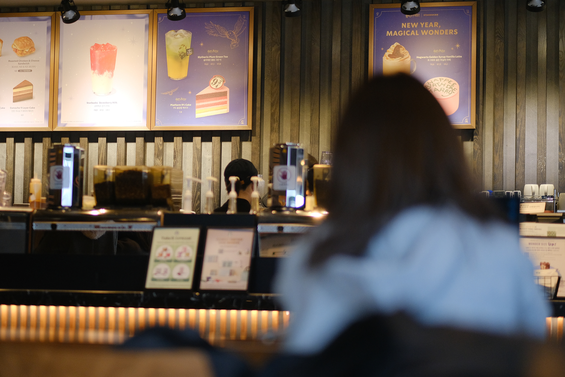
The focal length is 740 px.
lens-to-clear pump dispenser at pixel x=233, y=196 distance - 3.9 m
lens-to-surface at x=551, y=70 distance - 5.8 m
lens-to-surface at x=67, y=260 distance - 3.6 m
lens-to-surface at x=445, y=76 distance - 5.7 m
